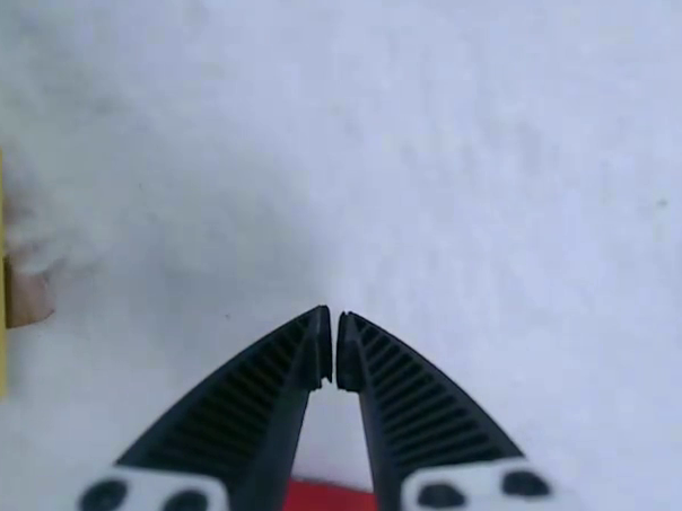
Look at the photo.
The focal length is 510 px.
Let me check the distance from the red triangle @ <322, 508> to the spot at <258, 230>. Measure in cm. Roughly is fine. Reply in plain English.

The distance is about 9 cm.

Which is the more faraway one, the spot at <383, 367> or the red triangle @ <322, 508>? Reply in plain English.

Farther: the red triangle @ <322, 508>

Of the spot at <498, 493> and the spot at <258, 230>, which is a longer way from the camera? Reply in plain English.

Looks like the spot at <258, 230>.

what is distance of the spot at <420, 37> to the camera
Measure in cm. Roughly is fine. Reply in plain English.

It's 11 cm away.

